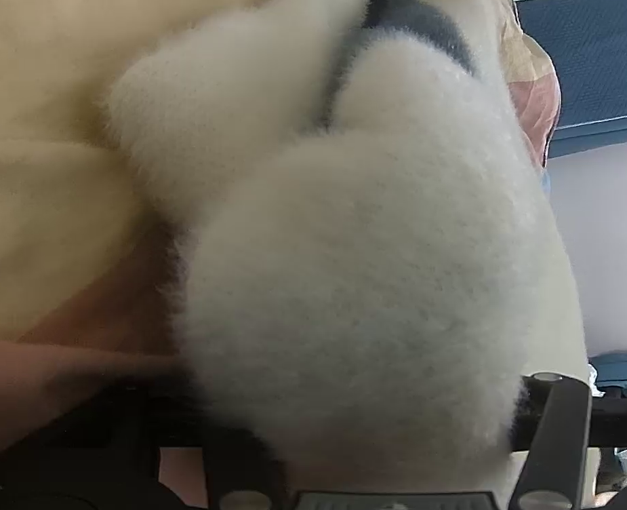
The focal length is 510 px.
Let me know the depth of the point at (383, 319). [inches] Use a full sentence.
The distance between the lens and the point at (383, 319) is 3.3 inches.
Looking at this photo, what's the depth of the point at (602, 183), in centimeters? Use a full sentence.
The camera sees the point at (602, 183) at a depth of 201.5 centimeters.
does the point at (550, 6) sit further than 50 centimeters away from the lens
Yes.
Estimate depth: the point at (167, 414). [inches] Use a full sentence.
The point at (167, 414) lies at roughly 3.6 inches from the camera.
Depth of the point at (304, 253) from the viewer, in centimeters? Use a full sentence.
The distance from the camera to the point at (304, 253) is 8.7 centimeters.
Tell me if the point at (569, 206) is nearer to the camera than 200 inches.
Yes.
